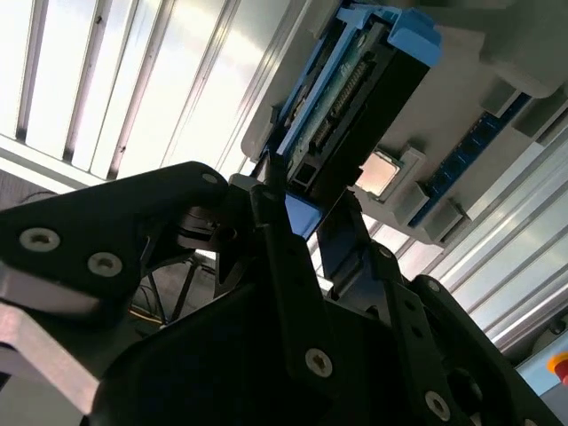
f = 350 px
camera proximity point (477,148) vs point (346,291) = point (346,291)
camera proximity point (152,127) vs point (319,352) = point (319,352)
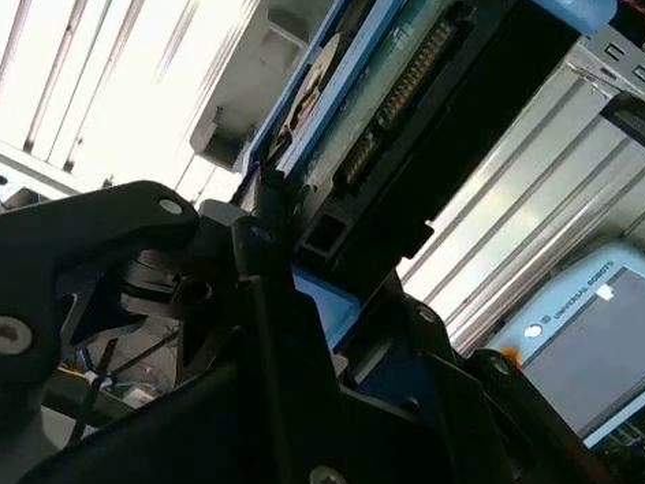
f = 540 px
camera proximity point (632,25) vs point (280,224) = point (280,224)
camera proximity point (591,334) vs point (202,248) = point (202,248)
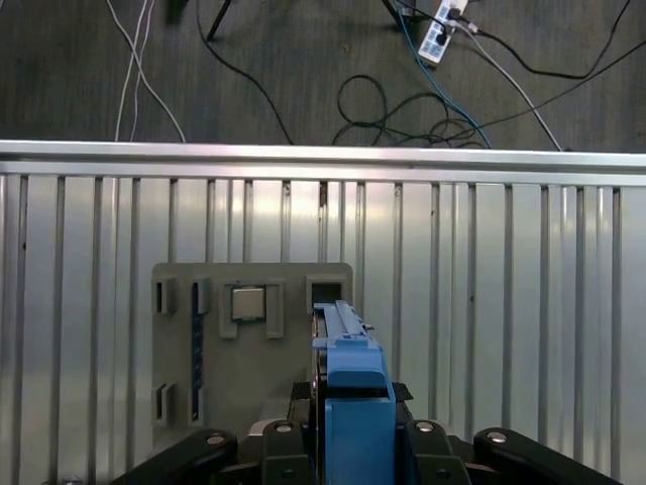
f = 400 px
camera proximity point (140,65) vs point (424,187) = point (424,187)
camera proximity point (149,140) vs point (79,385) = point (79,385)
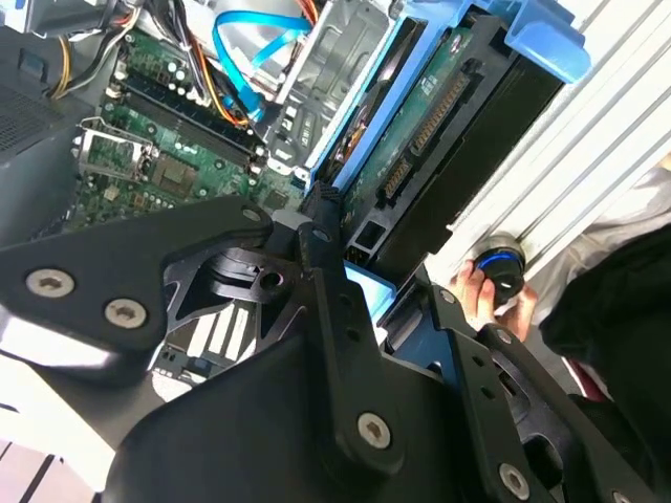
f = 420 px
camera proximity point (434,462) vs point (556,122) = point (434,462)
camera proximity point (242,348) vs point (206,204) = point (206,204)
